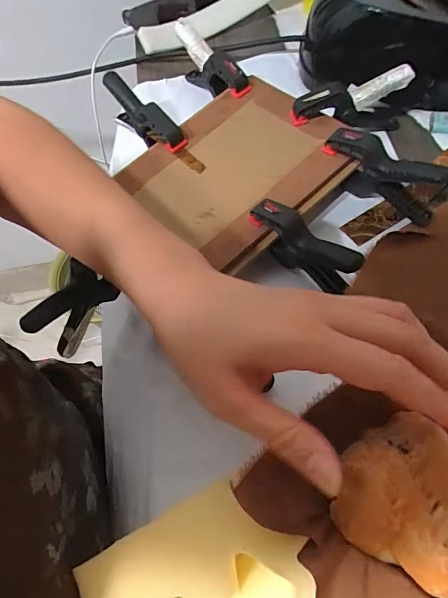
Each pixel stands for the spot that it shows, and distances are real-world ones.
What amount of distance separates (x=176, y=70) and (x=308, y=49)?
0.559 feet

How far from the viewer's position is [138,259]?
23.5 centimetres

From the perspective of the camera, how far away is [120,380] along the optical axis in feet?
1.17

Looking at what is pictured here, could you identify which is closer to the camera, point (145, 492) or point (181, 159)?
point (145, 492)

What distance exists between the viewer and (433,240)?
352 mm

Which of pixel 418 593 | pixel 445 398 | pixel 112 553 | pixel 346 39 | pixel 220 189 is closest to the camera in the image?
pixel 445 398

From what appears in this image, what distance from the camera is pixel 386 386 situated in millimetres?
173

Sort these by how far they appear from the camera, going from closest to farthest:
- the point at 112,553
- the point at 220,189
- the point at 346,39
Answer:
the point at 112,553, the point at 220,189, the point at 346,39

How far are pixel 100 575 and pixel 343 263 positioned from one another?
240mm

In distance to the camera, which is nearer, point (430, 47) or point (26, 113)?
point (26, 113)

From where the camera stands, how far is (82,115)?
60.8 cm

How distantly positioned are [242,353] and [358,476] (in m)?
0.09

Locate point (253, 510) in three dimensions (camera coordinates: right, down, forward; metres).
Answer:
(0.015, 0.108, 0.207)

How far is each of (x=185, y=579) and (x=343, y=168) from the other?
32.9 centimetres

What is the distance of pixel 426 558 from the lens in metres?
0.20

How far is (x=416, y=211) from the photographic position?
1.183ft

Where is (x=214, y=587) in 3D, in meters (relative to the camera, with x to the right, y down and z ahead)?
(-0.005, 0.154, 0.216)

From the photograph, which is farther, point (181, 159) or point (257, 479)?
point (181, 159)

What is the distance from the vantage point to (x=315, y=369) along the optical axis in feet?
0.59

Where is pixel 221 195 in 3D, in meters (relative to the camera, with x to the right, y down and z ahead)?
(-0.003, -0.093, 0.366)

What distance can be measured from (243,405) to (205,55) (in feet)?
1.32

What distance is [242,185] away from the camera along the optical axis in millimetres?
367

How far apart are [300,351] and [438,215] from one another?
0.865 ft
